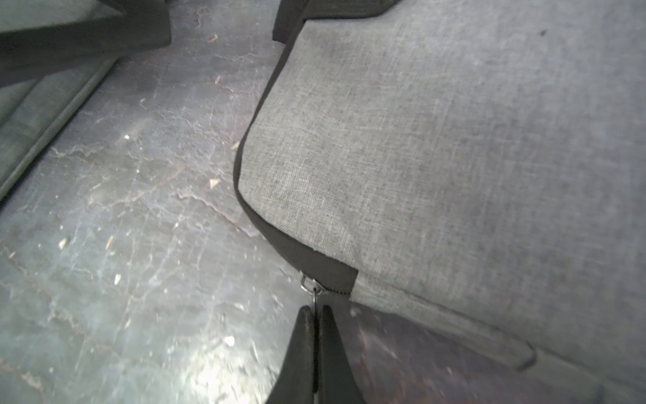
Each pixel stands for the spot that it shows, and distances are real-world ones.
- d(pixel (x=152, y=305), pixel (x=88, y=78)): 16.5cm
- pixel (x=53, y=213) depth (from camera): 14.1cm
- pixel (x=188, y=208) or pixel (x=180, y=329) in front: pixel (x=180, y=329)
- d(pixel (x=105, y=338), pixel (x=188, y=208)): 6.9cm
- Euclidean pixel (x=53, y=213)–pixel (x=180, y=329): 11.6cm
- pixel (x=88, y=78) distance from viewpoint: 16.6cm
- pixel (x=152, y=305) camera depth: 11.4cm
